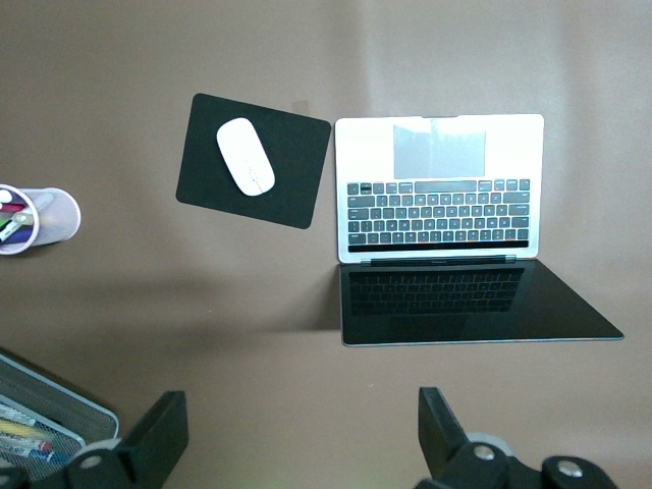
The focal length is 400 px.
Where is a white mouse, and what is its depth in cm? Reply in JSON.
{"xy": [248, 162], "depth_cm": 56.8}
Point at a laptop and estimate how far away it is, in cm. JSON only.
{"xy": [440, 193], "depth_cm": 58.4}
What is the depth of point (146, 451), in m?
0.117
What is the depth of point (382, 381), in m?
0.630
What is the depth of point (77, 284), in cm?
61.5
